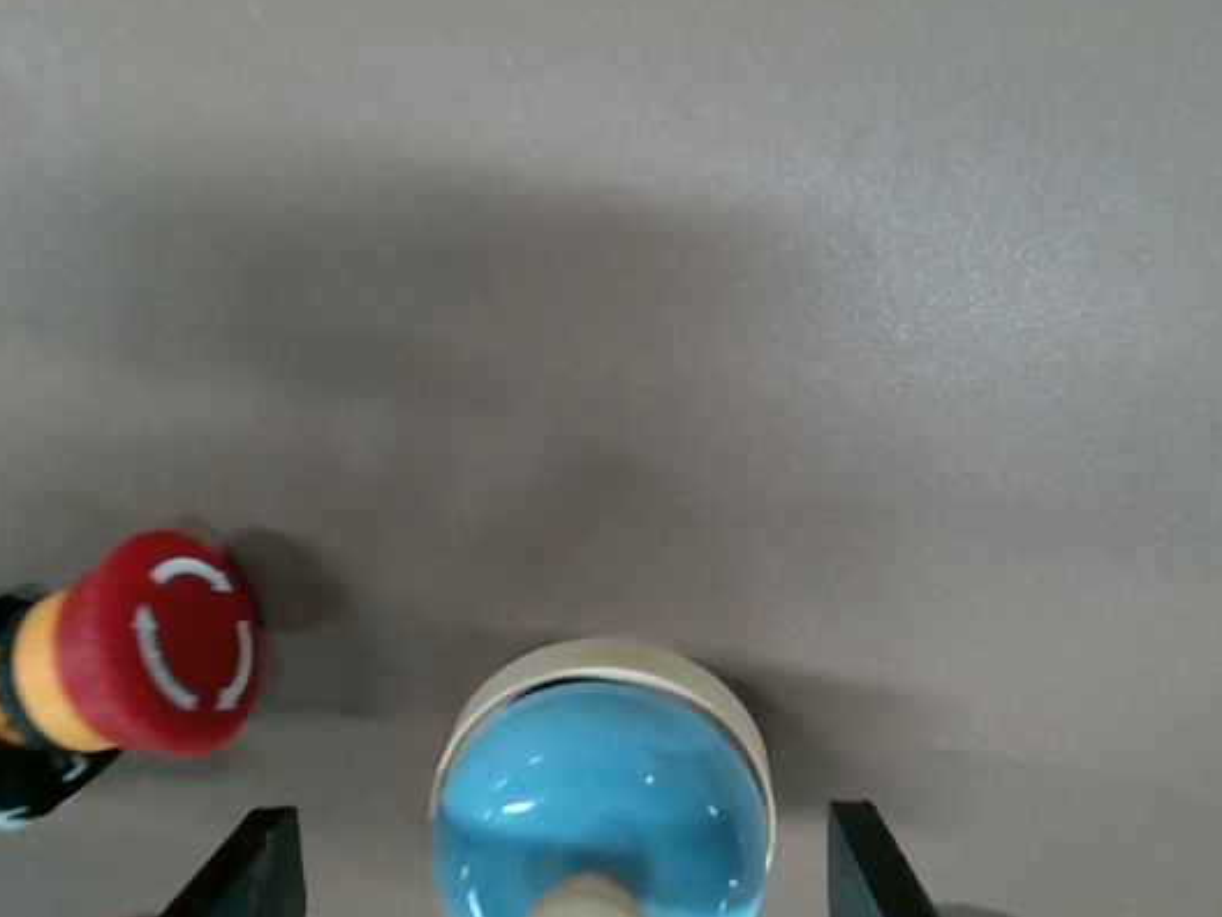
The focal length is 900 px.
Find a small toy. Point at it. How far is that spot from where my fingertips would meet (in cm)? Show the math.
Where the fingertips would meet: pixel (564, 820), depth: about 16.4 cm
Small toy: pixel (605, 816), depth: about 14.0 cm
Ahead = object depth - fingertip depth = 14.0 - 16.4 = -2.4 cm
Right of the fingertips: about 0.8 cm
Down from the fingertips: about -0.9 cm
Distance = sqrt(ahead^2 + right^2 + down^2) = sqrt((-2.4)^2 + 0.8^2 + (-0.9)^2) = 2.7 cm
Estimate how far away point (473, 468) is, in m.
0.162
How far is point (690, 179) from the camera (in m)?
0.149
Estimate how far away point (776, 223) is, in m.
0.150
